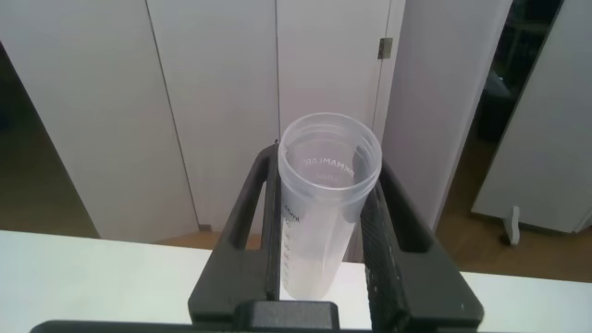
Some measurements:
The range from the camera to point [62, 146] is 106 centimeters.
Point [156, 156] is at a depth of 117 centimeters.
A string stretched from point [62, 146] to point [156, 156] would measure 31 centimeters.
